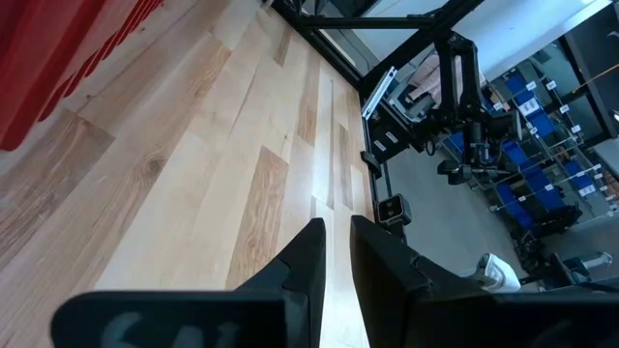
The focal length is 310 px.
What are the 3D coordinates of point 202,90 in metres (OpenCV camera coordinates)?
(-0.132, -0.105, 0.377)

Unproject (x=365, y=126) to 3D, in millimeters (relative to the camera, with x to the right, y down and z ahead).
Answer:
(126, -119, 736)

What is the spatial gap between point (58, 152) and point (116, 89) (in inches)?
3.51

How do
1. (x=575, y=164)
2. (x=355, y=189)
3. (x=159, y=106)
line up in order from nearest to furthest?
(x=159, y=106)
(x=355, y=189)
(x=575, y=164)

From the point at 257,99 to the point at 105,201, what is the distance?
0.896 ft

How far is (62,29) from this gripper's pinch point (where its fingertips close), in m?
0.158

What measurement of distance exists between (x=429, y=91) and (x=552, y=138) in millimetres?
3422

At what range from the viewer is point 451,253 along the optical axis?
3.214m

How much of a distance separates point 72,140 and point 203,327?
26.7 centimetres

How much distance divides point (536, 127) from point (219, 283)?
572.0 centimetres

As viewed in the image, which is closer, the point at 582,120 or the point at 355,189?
the point at 355,189

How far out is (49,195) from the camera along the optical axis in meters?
0.207

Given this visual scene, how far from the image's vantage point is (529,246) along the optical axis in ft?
14.735

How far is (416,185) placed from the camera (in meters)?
3.556

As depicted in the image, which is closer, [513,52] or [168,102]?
[168,102]

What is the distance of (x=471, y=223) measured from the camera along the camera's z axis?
4.290 meters

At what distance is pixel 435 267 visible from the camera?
0.225 feet

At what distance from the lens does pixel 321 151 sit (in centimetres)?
51.6

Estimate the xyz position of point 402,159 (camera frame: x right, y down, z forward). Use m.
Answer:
(1.102, -0.204, 3.781)

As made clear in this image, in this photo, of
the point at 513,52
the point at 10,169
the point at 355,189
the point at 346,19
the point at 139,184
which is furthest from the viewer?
the point at 513,52

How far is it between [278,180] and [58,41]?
0.268 meters

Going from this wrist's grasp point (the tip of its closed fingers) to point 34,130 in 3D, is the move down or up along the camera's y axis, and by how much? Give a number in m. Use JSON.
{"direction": "up", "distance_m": 0.052}

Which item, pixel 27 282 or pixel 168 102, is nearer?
pixel 27 282

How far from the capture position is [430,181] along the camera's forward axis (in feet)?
13.248

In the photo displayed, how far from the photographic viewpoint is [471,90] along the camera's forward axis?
0.756 metres

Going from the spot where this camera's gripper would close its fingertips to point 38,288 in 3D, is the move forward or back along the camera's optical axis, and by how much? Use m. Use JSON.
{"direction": "forward", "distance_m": 0.071}

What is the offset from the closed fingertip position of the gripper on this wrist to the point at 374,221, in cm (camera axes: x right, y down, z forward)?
(9.6, 5.6, 41.5)
